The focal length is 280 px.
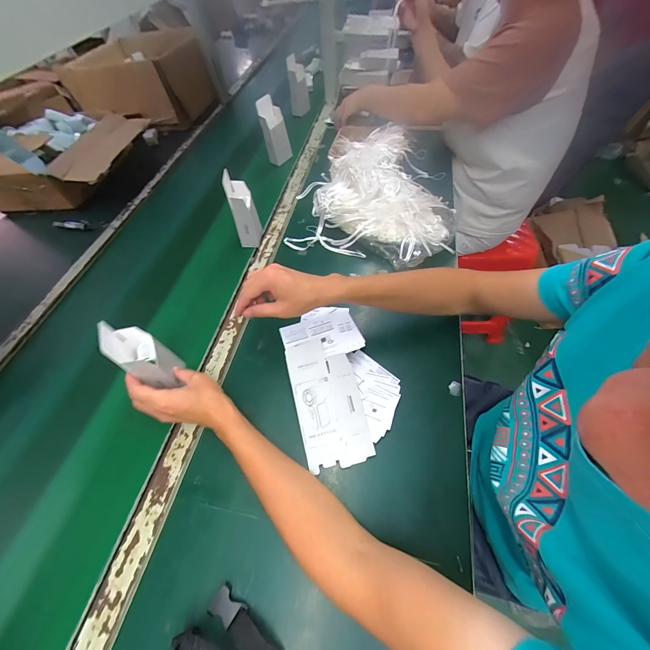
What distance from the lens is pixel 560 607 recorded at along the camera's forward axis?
0.225 metres

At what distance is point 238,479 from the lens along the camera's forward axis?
41.4cm

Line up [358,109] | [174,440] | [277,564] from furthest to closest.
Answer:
[358,109] > [174,440] > [277,564]

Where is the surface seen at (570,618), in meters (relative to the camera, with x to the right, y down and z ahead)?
(0.181, 0.216, 0.210)

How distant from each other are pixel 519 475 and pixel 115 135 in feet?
3.893

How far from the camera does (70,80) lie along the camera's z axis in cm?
87.9

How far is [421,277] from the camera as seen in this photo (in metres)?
0.437

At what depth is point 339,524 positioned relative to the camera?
32.5 cm

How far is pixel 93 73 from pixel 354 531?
1.338 m

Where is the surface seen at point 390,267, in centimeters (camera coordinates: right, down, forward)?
(14.2, -12.7, 62.3)

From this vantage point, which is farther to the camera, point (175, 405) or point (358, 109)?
point (358, 109)

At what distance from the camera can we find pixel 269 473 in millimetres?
359

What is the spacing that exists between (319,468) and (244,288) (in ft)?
0.924

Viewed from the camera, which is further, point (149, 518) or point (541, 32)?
point (541, 32)

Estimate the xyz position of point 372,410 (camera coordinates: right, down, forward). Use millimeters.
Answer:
(73, 132, 439)

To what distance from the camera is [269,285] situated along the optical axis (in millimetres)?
402

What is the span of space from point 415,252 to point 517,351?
3.044ft

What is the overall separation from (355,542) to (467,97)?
3.224 ft

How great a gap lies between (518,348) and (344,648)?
120.3 cm

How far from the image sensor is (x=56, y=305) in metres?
0.627

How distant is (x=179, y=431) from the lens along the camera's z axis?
45.1cm

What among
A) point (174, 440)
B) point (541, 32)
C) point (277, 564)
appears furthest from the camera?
point (541, 32)

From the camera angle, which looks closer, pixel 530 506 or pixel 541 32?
pixel 530 506
